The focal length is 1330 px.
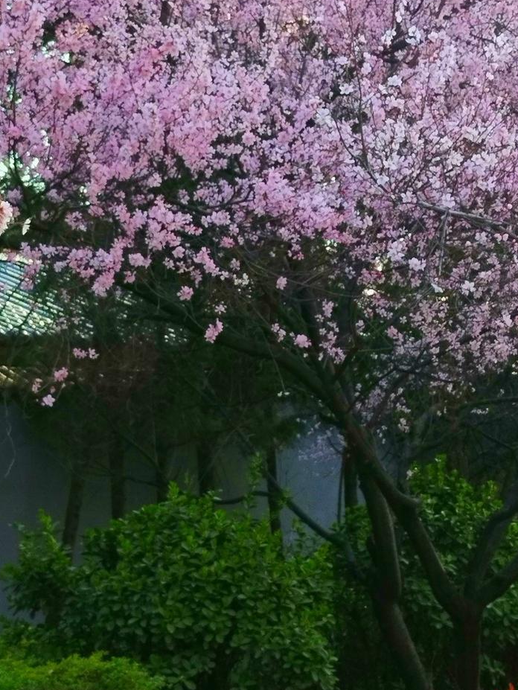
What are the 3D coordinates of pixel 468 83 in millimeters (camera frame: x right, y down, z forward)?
(1160, -1448, 7364)

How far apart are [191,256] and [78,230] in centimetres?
59

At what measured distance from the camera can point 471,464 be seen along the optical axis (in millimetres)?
12771

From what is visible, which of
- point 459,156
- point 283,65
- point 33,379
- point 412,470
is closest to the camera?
point 459,156

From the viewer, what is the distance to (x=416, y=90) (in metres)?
6.91

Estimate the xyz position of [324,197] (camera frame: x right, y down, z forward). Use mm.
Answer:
(327, -732, 6587)

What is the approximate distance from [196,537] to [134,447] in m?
6.76

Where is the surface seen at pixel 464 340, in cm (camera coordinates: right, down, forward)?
(123, -3, 803)

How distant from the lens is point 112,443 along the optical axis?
43.3ft

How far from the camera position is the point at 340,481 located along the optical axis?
14508mm

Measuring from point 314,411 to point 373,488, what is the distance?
190cm

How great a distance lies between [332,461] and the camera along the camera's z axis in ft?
54.5

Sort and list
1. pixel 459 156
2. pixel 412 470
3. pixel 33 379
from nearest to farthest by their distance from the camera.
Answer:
pixel 459 156
pixel 412 470
pixel 33 379

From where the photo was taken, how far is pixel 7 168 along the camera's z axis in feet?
20.9

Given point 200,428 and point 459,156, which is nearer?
point 459,156

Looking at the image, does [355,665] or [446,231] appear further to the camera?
[355,665]

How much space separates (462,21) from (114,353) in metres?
4.48

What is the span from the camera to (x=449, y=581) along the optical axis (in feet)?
23.9

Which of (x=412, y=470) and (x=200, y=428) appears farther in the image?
(x=200, y=428)

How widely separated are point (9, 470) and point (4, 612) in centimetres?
208

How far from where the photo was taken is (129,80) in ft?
21.6

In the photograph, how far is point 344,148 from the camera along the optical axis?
654 centimetres

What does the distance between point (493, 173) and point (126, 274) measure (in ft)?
6.15
